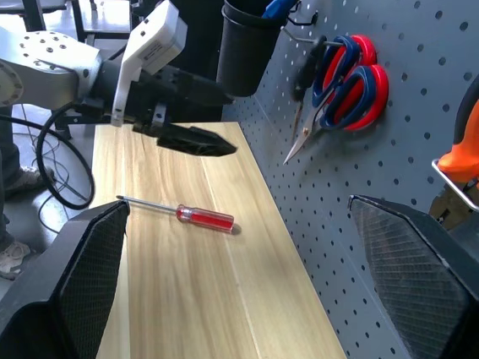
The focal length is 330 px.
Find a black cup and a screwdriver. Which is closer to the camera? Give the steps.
Black cup: pixel (251, 35), depth ≈ 39.5 cm
Screwdriver: pixel (204, 218), depth ≈ 48.5 cm
Depths: 39.5 < 48.5
Closer to the camera: black cup
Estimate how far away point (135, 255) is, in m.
0.442
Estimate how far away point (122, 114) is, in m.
0.304
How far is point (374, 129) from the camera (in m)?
0.303
